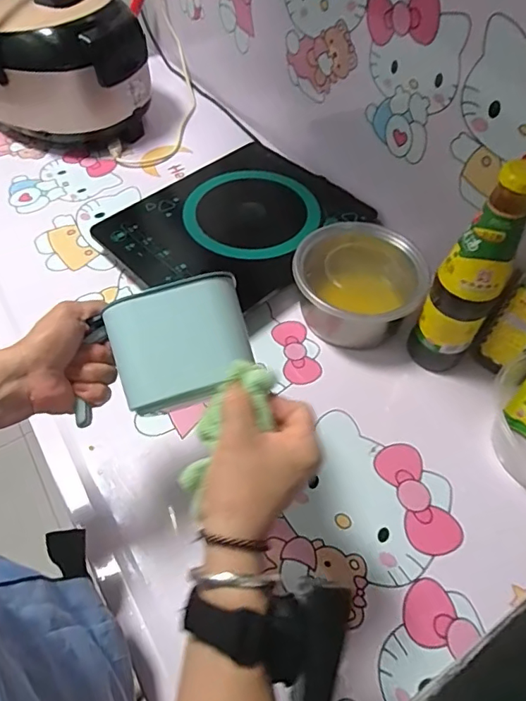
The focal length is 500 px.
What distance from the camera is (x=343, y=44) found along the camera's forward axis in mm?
660

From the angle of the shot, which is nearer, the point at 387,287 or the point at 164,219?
the point at 387,287

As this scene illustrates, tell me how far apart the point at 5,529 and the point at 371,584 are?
1.212ft

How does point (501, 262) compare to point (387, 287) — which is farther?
point (387, 287)

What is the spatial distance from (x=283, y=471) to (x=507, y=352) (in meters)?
0.40

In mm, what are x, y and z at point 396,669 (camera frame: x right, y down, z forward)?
(114, 274, 447)

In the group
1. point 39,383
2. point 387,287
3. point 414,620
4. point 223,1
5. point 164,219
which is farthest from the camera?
point 223,1

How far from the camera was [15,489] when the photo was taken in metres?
0.52

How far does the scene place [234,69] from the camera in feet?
3.92

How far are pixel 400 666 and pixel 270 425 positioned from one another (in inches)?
10.65

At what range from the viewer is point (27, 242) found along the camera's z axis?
732 mm

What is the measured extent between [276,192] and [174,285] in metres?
0.45

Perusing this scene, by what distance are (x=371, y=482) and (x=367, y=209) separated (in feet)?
1.38

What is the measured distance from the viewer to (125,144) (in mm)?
884

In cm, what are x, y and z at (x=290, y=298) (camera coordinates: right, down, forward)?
(3.7, -7.2, 68.0)

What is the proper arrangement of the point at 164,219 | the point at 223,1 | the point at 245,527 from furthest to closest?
the point at 223,1 > the point at 164,219 > the point at 245,527

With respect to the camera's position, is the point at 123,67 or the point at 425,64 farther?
the point at 123,67

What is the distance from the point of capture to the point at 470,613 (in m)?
0.47

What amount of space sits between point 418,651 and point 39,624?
0.32 meters

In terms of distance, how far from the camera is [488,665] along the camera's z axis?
0.63 meters

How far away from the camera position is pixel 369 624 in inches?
18.37

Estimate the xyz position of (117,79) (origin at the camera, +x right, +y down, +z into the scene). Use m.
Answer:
(-0.248, -0.460, 0.807)

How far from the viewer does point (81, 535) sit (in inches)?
16.69
